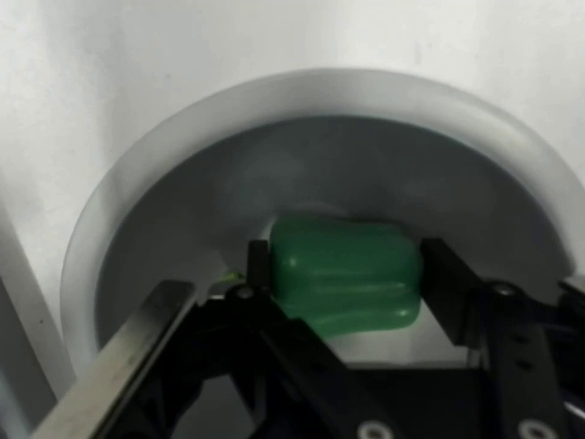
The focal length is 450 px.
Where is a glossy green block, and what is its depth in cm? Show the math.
Location: (345, 277)
Edges: (271, 274), (420, 283)
Size in the image = √((420 - 271)² + (283 - 274)²) = 149 px
Actual size ≈ 4.4 cm
Depth = focal length · actual size / size in the image = 450 · 4.4 / 149 = 13.3 cm
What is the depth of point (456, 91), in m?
0.109
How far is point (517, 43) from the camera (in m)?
0.106
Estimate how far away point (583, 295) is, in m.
0.117
